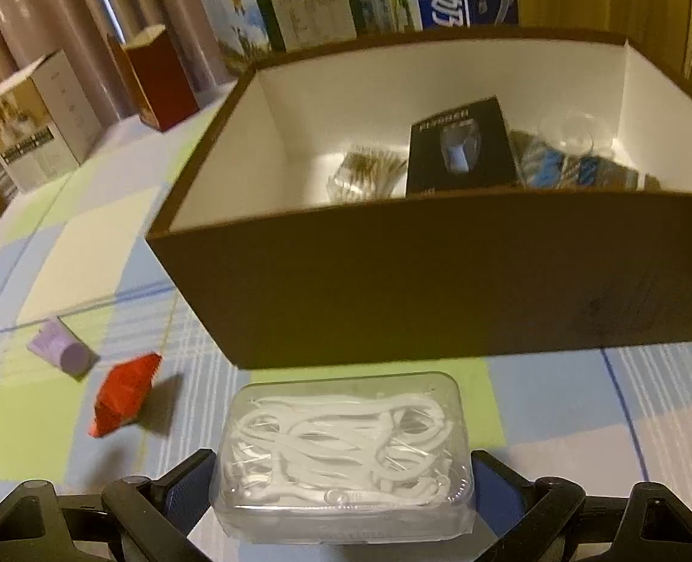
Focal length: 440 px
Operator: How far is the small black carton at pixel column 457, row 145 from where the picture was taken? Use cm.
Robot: 31.9 centimetres.
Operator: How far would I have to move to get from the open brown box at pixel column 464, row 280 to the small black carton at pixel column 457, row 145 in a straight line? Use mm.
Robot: 148 millimetres.
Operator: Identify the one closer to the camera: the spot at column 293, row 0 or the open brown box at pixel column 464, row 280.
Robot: The open brown box at pixel column 464, row 280.
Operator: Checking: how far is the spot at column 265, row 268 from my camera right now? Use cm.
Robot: 21.8 centimetres.
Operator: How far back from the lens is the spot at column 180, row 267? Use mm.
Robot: 221 millimetres.
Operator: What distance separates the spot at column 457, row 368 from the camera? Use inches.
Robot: 10.2 inches.
